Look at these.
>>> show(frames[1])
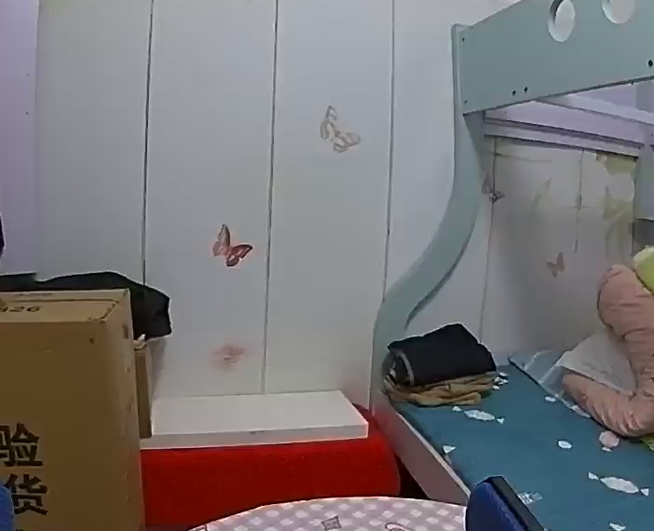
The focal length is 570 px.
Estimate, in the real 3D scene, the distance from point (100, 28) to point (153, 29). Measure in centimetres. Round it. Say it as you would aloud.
seventeen centimetres
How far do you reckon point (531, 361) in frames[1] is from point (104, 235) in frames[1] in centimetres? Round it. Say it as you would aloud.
one hundred fifty-five centimetres
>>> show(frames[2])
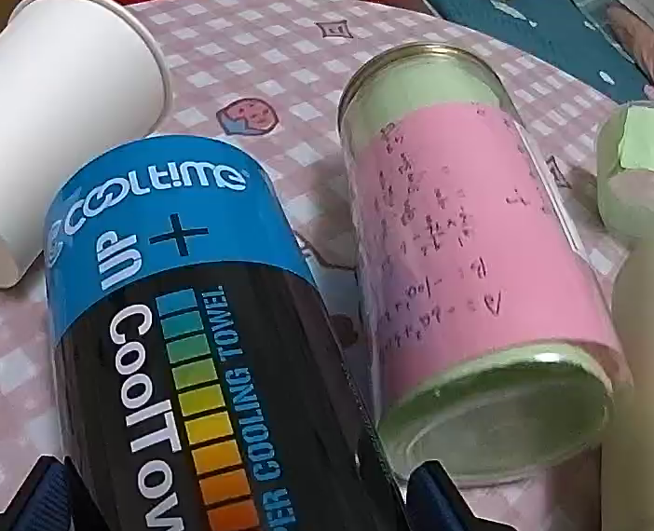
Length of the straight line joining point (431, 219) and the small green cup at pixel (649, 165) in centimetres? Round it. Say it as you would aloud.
fifteen centimetres
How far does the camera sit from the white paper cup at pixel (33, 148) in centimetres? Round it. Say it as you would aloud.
fifteen centimetres
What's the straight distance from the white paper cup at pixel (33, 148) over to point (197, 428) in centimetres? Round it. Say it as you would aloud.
eleven centimetres
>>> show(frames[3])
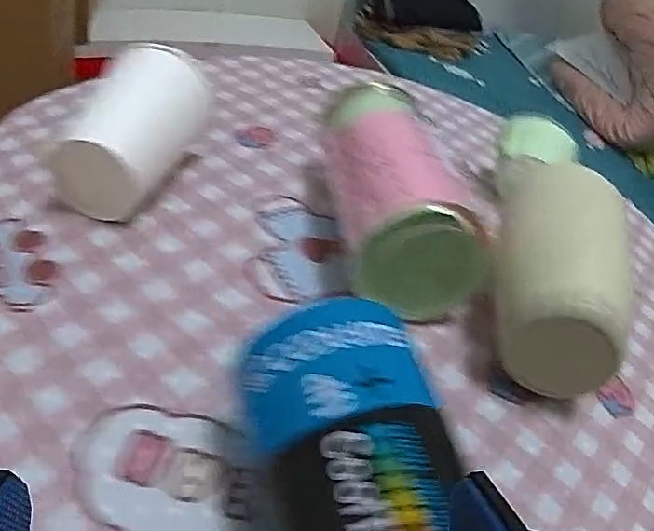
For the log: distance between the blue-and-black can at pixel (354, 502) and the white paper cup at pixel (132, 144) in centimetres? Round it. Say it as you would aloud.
twenty centimetres
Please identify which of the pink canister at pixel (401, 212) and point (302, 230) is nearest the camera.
the pink canister at pixel (401, 212)
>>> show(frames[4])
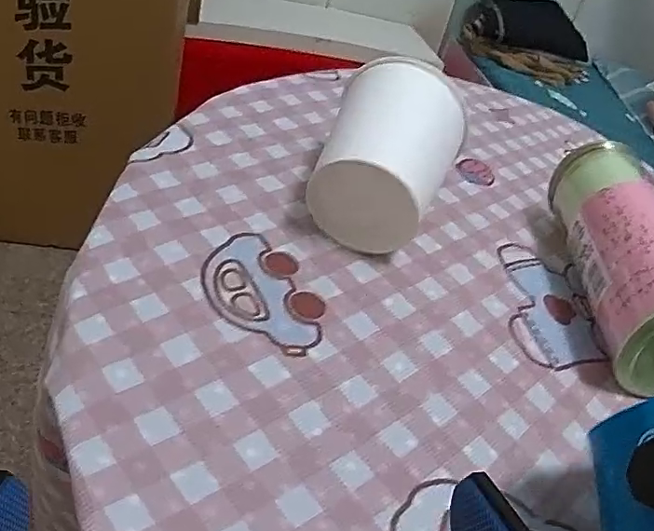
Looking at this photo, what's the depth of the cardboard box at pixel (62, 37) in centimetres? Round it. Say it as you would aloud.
eighty-five centimetres
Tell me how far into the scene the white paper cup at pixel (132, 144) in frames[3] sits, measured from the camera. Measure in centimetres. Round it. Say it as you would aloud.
twenty-six centimetres
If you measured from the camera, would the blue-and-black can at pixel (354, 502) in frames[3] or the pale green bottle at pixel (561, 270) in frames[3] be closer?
the blue-and-black can
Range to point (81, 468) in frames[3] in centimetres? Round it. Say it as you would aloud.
eighteen centimetres
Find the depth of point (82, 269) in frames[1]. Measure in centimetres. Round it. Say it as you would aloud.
one hundred sixty-seven centimetres
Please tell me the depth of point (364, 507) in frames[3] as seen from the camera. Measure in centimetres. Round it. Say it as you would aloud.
thirteen centimetres
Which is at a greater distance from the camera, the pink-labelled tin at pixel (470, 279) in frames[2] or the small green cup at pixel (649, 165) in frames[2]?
the small green cup
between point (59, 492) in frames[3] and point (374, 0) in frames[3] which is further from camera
point (374, 0) in frames[3]
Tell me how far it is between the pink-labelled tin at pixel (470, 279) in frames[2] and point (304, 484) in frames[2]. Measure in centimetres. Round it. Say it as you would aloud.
six centimetres
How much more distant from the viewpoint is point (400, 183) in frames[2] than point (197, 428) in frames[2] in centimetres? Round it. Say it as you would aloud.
seven centimetres
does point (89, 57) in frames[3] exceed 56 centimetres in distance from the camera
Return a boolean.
true
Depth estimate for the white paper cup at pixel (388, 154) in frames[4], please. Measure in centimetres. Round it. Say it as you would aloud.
twenty-four centimetres
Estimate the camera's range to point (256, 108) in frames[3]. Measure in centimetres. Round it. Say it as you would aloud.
forty-two centimetres
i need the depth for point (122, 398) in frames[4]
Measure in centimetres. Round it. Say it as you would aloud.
eighteen centimetres
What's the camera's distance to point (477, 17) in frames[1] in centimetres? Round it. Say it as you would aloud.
one hundred ninety-one centimetres
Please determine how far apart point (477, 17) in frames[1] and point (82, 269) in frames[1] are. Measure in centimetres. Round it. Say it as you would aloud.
one hundred sixty-three centimetres
